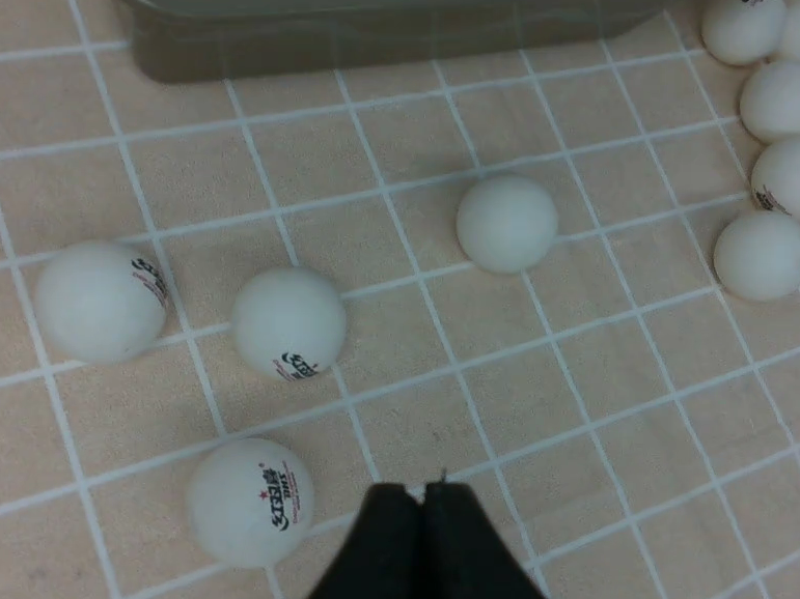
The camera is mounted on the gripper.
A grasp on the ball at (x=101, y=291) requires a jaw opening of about 3.9 cm.
